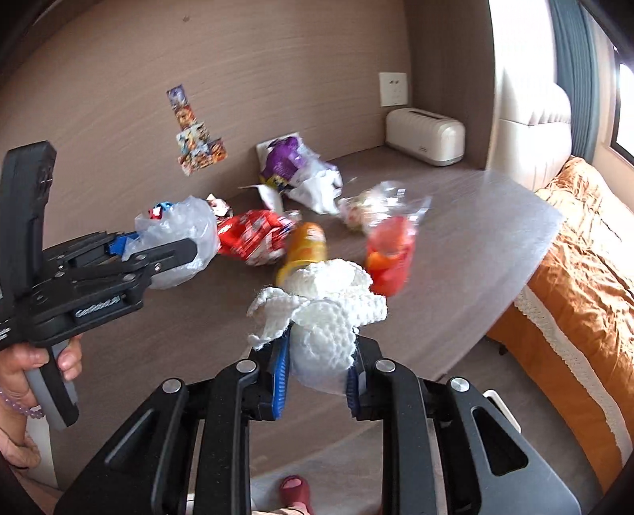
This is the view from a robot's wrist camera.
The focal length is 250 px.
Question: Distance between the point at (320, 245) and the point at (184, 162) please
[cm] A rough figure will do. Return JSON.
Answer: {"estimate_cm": 29}

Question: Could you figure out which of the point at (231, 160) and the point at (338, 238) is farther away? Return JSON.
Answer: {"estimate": "point at (231, 160)"}

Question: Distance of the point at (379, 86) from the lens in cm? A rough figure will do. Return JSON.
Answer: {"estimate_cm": 42}

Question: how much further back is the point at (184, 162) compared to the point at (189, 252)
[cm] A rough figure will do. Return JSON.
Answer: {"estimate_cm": 19}

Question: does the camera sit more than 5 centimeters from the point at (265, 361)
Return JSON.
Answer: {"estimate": true}

